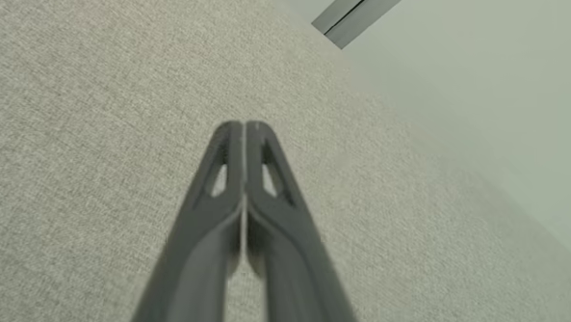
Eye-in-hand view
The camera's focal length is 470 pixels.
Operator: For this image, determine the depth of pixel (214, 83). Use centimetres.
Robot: 28 cm.
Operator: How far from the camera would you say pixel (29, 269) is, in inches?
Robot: 6 in.
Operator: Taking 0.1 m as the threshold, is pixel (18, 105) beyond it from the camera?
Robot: Yes.
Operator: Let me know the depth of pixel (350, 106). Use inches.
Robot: 16 in.
